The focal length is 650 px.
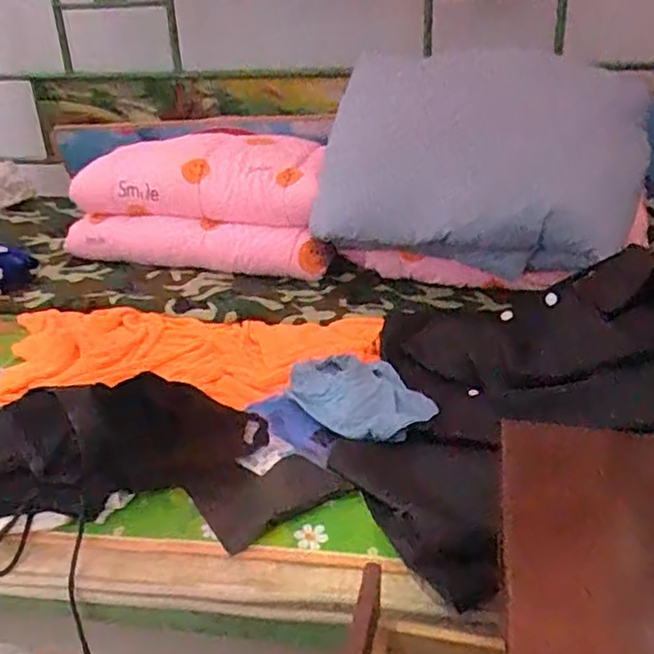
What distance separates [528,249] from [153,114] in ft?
4.624

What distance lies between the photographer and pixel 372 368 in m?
1.176

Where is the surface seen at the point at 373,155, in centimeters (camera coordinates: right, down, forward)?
(11.1, -41.2, 156.5)

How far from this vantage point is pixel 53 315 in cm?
148.6

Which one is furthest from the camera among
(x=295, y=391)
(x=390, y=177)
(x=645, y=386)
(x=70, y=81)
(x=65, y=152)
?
(x=65, y=152)

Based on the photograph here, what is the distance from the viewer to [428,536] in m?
0.800

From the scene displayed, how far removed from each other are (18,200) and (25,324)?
894 mm

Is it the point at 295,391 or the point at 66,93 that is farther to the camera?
the point at 66,93

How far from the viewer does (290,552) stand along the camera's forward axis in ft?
2.734

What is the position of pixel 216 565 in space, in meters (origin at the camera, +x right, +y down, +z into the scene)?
(-0.139, 0.301, 0.832)

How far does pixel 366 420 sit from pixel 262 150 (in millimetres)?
946

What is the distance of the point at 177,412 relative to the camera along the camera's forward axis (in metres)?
0.985

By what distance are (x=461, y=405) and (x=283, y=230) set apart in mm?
780

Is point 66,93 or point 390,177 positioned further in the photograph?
point 66,93

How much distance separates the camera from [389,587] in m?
0.775

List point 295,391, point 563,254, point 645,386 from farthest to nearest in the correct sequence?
point 563,254 > point 295,391 > point 645,386

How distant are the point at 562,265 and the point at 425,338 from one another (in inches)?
13.93

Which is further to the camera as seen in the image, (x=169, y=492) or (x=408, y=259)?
(x=408, y=259)

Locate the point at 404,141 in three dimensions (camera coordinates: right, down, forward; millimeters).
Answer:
(184, -442, 1547)

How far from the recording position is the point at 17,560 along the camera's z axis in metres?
0.868

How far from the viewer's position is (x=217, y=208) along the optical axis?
66.13 inches

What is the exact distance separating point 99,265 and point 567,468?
1484 millimetres

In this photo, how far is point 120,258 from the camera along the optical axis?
70.02 inches
